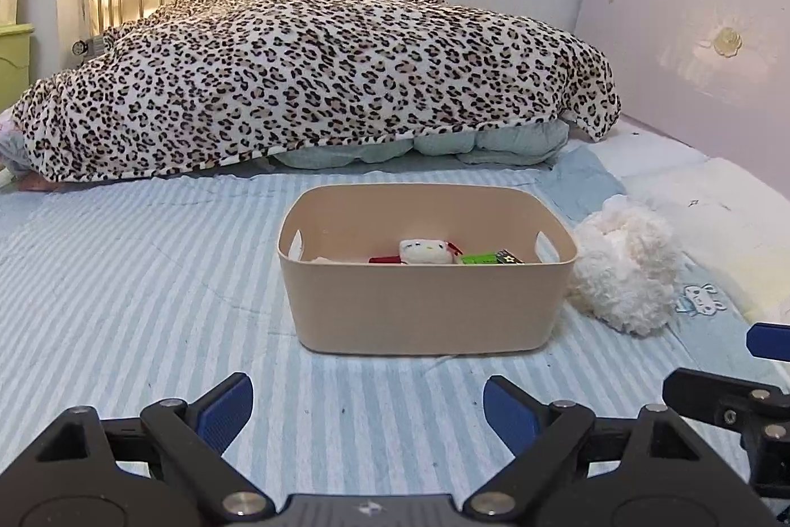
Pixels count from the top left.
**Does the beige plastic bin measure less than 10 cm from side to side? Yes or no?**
no

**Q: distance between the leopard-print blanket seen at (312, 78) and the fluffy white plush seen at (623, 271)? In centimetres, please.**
63.8 cm

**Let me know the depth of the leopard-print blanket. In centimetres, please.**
74.6 cm

